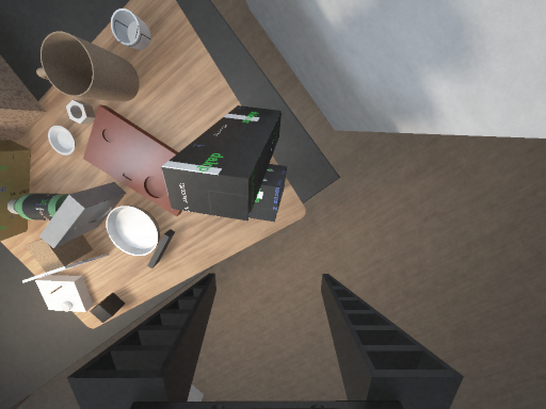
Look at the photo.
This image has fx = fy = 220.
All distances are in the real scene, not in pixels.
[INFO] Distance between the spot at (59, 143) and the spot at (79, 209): 16.1cm
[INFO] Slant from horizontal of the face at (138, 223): 0°
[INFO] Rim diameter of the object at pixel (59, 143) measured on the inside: 4.4cm
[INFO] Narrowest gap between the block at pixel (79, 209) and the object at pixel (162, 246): 10.5cm
